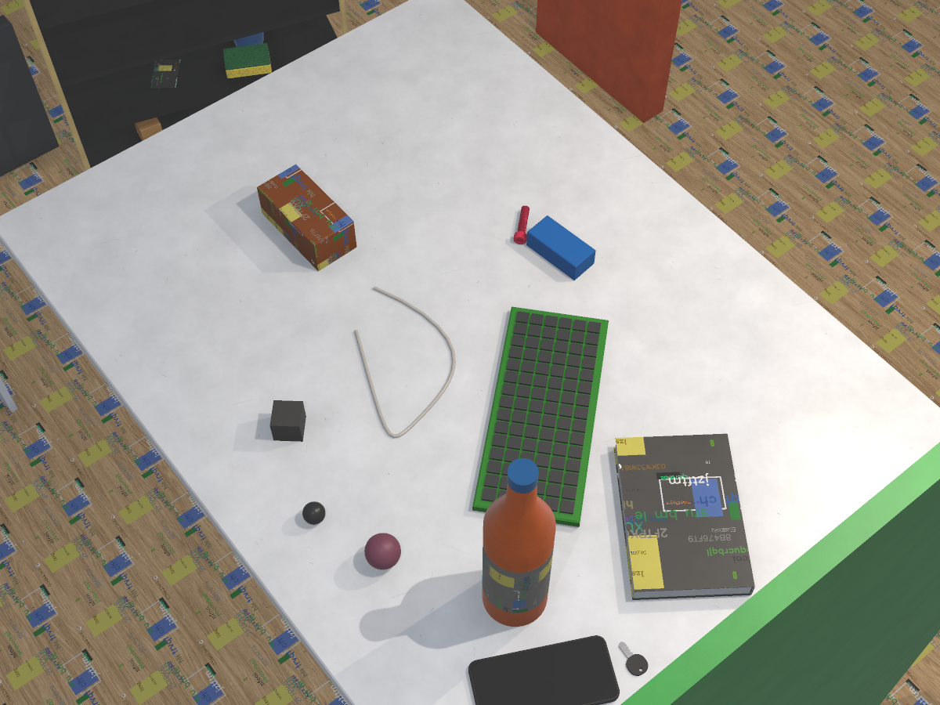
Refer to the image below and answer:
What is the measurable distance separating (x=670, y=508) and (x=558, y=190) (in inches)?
20.91

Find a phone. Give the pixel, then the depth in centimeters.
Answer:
(547, 675), 143.0 centimeters

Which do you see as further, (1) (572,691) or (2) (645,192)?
(2) (645,192)

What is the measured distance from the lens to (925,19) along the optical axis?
328.9cm

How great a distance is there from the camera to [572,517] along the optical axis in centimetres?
153.2

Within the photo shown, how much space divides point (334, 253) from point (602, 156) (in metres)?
0.424

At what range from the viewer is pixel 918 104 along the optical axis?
312.1 cm

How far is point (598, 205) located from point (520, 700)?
729 mm

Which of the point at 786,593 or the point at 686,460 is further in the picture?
the point at 686,460

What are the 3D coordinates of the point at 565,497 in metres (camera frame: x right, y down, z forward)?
(0.114, 0.175, 1.544)

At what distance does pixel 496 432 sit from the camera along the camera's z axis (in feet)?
5.239

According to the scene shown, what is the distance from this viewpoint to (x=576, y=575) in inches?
59.29

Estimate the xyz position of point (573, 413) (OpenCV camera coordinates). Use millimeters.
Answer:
(129, 77, 1613)

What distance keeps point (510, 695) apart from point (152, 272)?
2.506ft

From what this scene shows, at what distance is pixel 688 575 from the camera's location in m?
1.479

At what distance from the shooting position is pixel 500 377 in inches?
64.67

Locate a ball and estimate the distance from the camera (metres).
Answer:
(313, 513), 1.523 metres

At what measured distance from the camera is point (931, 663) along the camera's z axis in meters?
2.339

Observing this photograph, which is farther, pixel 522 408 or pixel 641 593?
pixel 522 408
